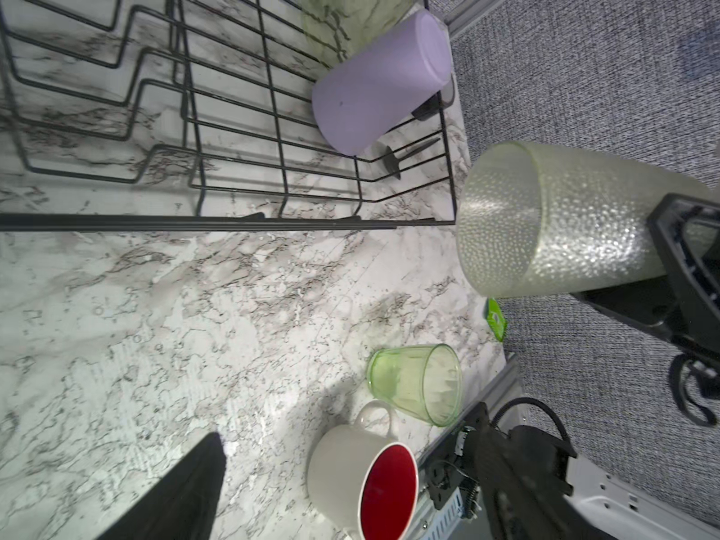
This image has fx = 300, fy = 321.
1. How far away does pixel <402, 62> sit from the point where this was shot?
263 millimetres
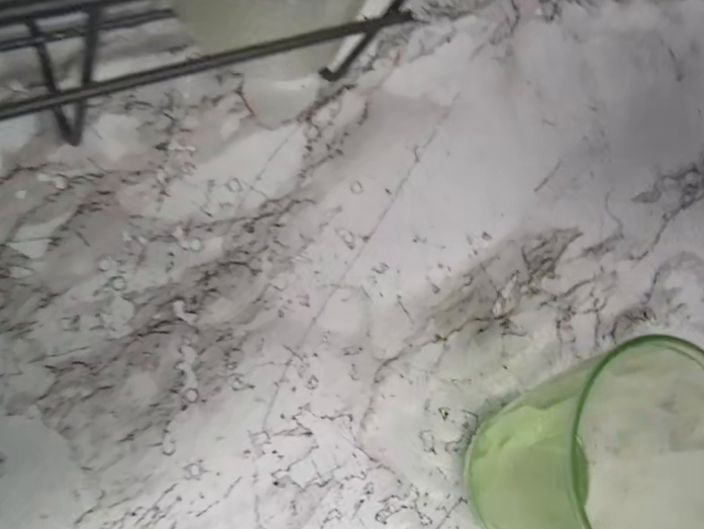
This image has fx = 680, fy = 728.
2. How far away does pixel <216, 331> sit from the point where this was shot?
262 millimetres
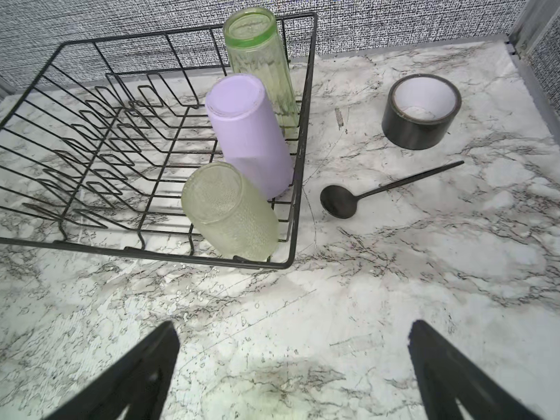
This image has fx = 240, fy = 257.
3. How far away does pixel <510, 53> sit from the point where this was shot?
396 millimetres
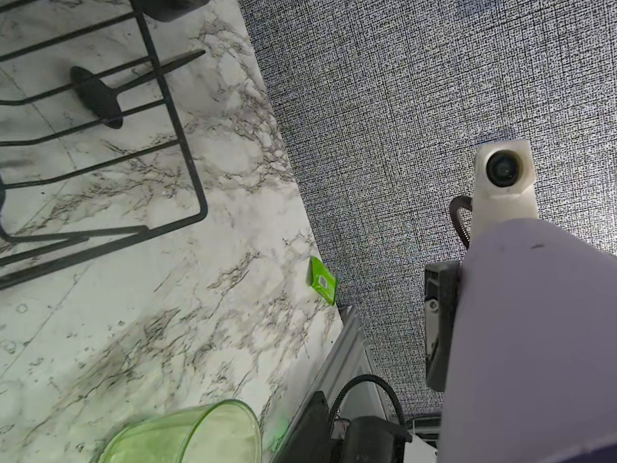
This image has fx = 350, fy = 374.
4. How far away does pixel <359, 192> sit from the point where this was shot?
633 millimetres
